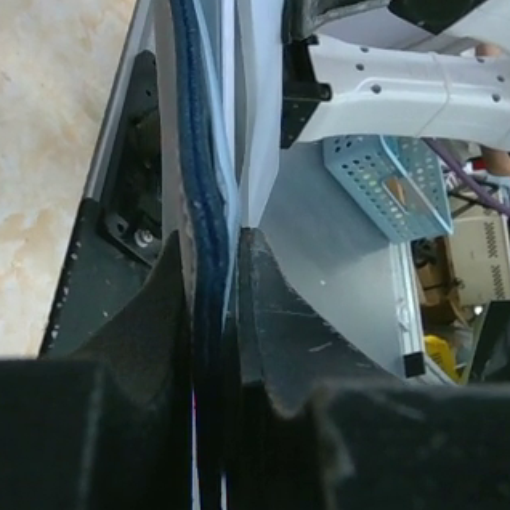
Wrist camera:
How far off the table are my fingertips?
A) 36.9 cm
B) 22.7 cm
B)
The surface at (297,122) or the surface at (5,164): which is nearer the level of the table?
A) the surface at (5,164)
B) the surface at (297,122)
A)
